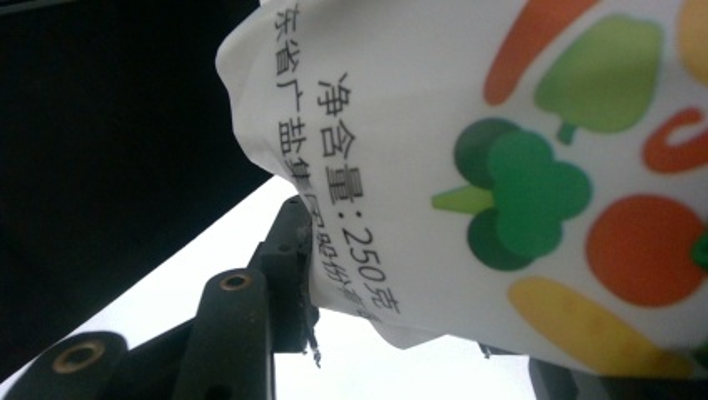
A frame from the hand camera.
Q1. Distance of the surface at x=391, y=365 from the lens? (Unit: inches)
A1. Somewhere near 7.7 in.

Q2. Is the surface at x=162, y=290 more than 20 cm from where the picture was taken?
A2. yes

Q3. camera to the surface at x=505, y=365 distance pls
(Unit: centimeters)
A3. Close to 17.6 cm.

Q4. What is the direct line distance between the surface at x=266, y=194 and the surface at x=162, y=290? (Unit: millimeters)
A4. The distance is about 157 mm.

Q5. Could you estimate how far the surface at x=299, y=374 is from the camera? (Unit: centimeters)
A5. 20.7 cm, roughly.

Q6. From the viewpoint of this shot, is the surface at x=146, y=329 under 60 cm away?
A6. yes

